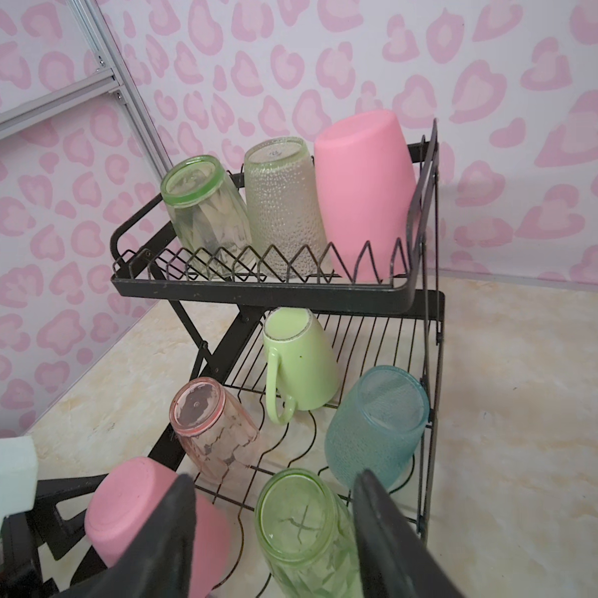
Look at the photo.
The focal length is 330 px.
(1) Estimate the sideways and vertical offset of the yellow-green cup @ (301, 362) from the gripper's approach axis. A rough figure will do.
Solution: 0.04 metres to the right and 0.13 metres down.
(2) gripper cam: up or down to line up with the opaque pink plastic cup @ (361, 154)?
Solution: Up.
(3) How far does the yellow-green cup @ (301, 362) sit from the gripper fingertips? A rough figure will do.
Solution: 0.27 metres.
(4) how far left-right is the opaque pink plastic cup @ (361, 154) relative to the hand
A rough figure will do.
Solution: 0.06 metres to the right.
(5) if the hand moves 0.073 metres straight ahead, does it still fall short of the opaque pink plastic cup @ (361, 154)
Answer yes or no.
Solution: Yes.
